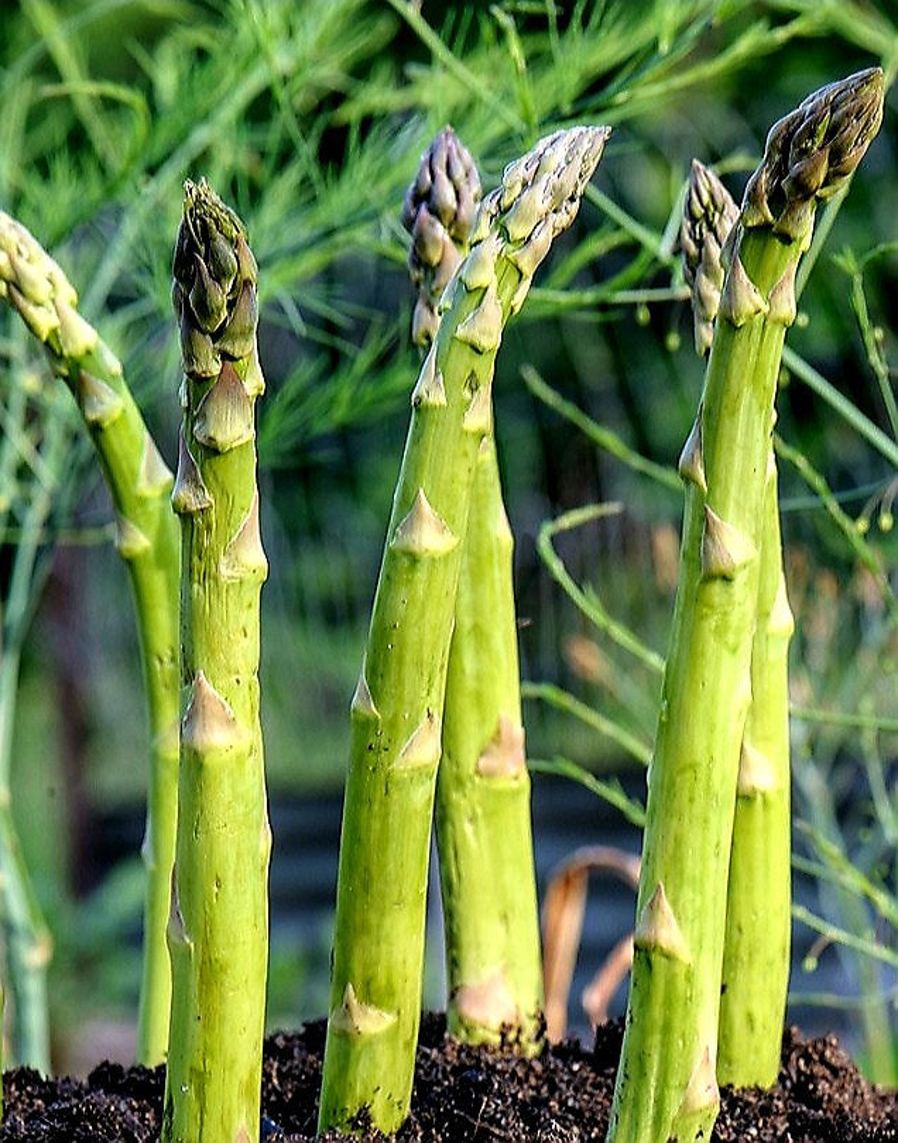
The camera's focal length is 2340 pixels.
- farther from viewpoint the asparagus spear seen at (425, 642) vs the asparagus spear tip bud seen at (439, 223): The asparagus spear tip bud.
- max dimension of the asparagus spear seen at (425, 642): 18.8 centimeters.
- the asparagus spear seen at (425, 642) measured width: 1.5 centimeters.
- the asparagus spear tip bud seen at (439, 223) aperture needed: 1.5 centimeters.
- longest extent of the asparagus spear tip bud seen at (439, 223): 4.7 centimeters.
